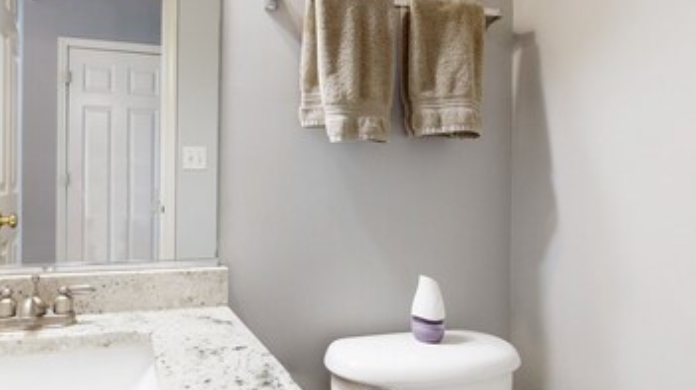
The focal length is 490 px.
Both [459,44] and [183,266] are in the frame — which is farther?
[459,44]

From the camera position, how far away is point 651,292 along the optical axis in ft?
3.88

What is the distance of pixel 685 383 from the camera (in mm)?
1125

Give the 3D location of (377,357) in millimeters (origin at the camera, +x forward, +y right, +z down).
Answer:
(1100, 49, 348)

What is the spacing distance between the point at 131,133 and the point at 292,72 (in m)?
0.42

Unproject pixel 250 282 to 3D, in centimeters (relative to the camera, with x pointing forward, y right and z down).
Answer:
(116, -24, 21)

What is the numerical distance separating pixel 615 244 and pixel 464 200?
0.34m

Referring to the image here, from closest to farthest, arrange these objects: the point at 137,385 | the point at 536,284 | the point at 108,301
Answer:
the point at 137,385 → the point at 108,301 → the point at 536,284

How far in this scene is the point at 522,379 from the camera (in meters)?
1.49

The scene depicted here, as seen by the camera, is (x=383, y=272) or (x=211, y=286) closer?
(x=211, y=286)

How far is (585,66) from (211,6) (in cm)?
91

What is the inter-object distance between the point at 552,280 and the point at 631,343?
0.22 metres

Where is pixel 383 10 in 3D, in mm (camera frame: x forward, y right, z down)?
(1195, 71, -439)

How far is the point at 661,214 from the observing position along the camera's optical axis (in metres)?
1.16

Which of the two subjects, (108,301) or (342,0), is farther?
(342,0)

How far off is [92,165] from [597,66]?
3.92 feet

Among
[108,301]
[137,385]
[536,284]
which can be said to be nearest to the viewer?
[137,385]

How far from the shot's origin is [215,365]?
2.42 ft

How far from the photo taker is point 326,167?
1.25m

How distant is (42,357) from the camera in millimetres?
790

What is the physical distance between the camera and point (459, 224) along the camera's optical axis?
143cm

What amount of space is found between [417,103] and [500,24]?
415mm

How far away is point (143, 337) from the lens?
0.86 metres
